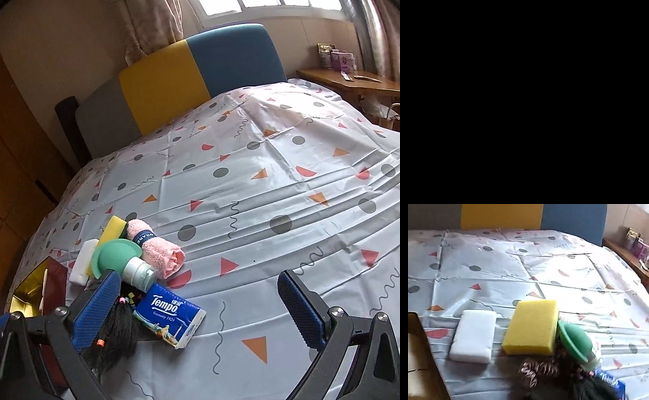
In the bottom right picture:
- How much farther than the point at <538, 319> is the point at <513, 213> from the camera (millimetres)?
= 586
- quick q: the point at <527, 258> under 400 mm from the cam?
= No.
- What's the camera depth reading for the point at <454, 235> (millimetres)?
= 621
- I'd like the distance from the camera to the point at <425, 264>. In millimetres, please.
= 445
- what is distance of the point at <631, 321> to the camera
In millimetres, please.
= 493
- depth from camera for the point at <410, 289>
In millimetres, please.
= 353
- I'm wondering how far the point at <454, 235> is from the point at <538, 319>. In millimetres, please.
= 502
